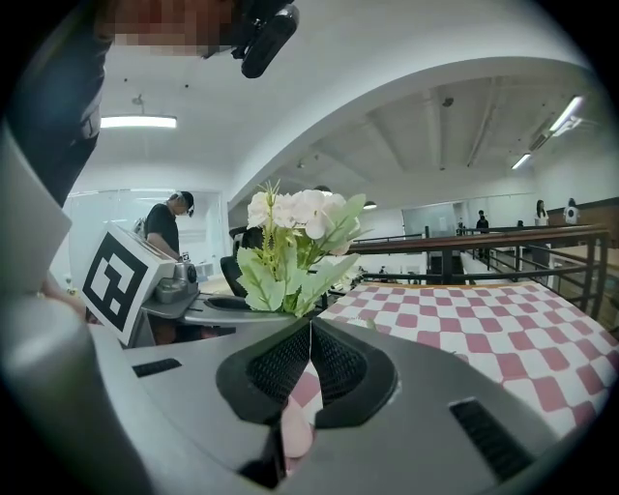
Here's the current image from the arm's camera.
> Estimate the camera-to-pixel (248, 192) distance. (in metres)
2.66
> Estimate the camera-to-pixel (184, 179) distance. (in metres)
2.36
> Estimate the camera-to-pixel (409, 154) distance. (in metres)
3.73
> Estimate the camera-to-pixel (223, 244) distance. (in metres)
2.92
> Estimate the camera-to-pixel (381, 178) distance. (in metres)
5.47
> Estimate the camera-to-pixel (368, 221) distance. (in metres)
6.76
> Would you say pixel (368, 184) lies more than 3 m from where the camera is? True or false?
true
